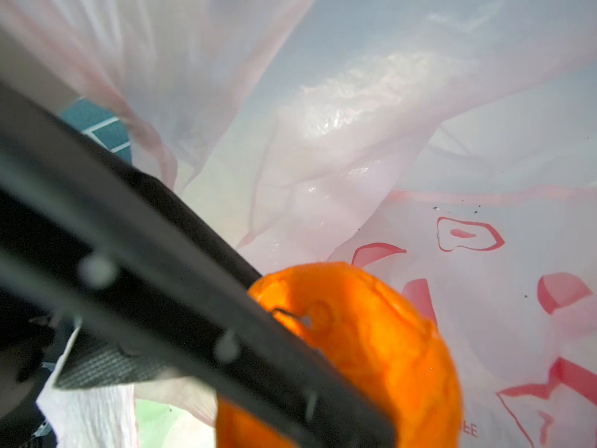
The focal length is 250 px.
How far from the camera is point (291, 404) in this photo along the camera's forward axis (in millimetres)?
59

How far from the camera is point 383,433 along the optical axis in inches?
2.40

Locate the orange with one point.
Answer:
[365,340]

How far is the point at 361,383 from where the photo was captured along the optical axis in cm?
7.2

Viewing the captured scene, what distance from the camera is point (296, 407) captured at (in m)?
0.06
